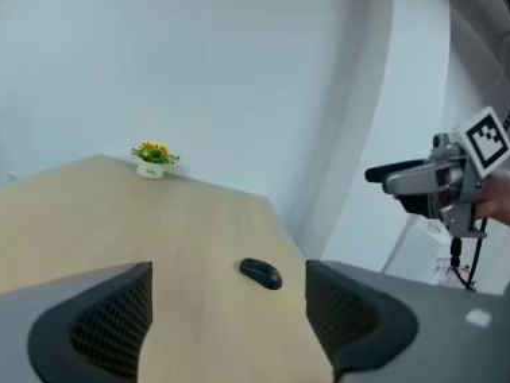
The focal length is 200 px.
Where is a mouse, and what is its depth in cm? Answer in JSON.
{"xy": [261, 273], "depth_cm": 46.0}
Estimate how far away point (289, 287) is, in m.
0.458
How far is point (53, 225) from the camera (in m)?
0.409
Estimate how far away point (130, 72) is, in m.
1.003
